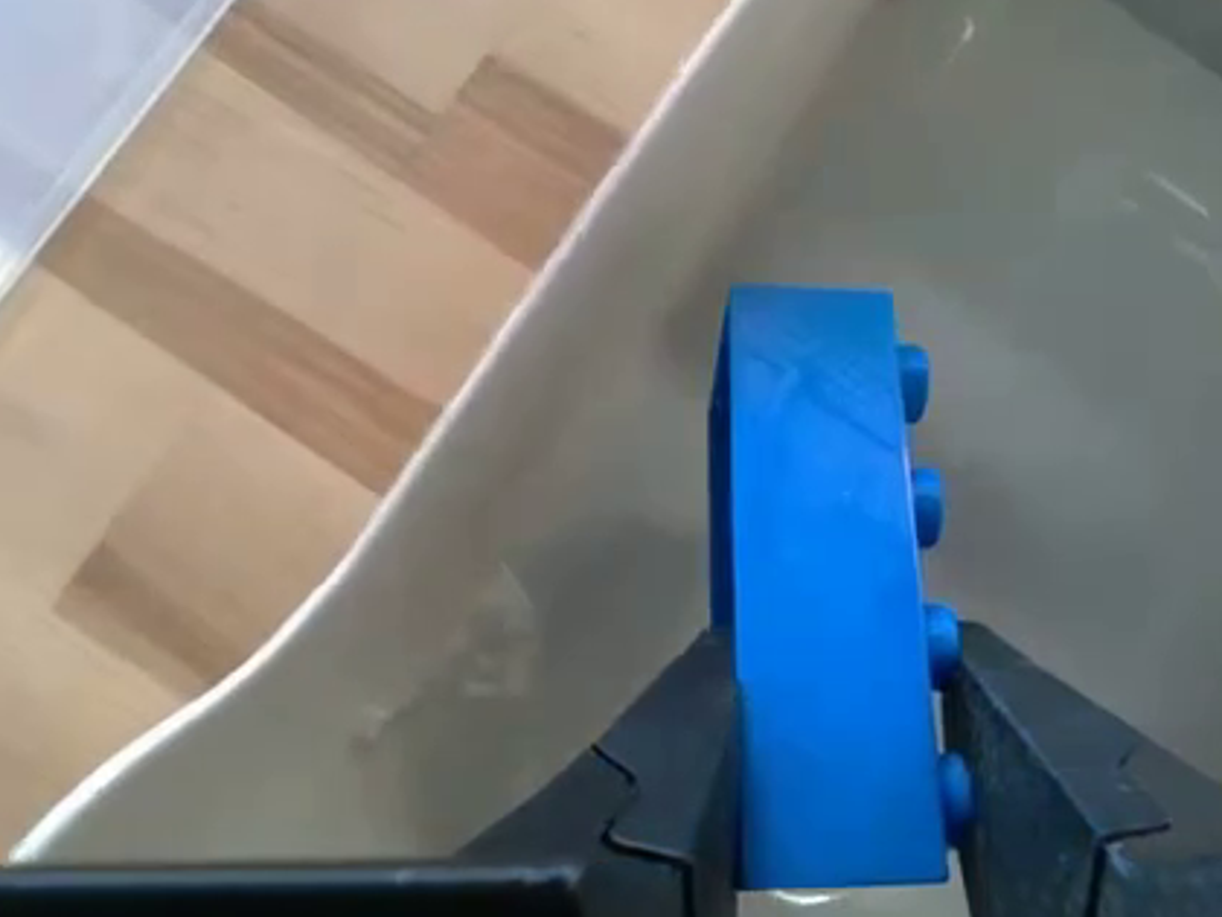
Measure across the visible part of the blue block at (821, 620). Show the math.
Physical size ≈ 6.4 cm
Opposite edges: (794, 291), (843, 885)
Apparent size = √((843 - 794)² + (885 - 291)²) = 596 px
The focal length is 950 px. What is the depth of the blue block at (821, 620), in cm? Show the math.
Distance from the camera = focal length × physical size / apparent size = 950 × 6.4 / 596 = 10.2 cm
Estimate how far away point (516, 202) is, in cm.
15.7
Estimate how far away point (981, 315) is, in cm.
16.0
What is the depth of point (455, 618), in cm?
15.5
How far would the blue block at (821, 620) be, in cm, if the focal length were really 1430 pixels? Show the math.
Distance from the camera = focal length × physical size / apparent size = 1430 × 6.4 / 596 = 15.4 cm
